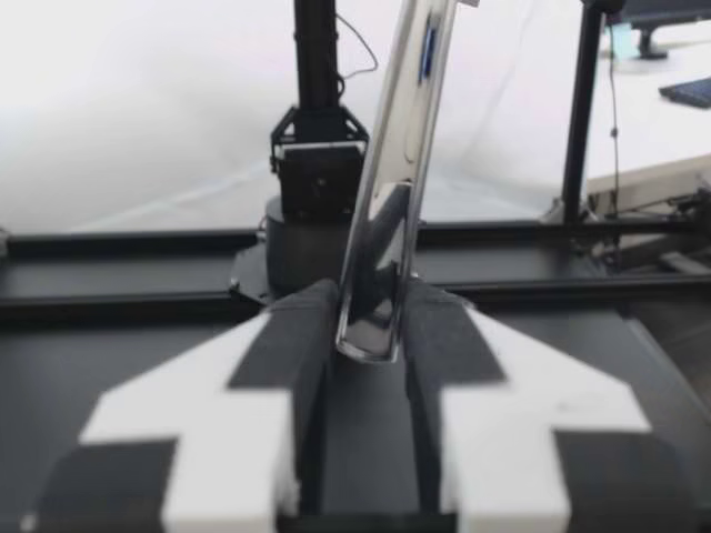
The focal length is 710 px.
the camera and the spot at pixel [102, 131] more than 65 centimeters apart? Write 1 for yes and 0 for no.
1

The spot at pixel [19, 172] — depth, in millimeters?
884 millimeters

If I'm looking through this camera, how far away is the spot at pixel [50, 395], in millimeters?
596 millimeters

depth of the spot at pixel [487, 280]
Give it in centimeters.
75.2 centimeters

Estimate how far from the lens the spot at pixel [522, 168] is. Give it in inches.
38.1 inches

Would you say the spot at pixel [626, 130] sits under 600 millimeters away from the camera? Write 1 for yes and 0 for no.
0

